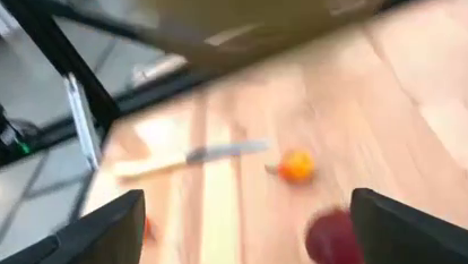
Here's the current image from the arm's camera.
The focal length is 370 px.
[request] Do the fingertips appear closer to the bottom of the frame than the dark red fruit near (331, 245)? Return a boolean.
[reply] false
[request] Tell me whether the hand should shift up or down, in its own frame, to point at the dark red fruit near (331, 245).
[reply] down
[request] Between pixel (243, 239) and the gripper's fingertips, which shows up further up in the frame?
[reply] the gripper's fingertips
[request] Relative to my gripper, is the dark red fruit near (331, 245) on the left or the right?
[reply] right
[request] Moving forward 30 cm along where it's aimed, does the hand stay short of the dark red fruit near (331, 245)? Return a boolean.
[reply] false
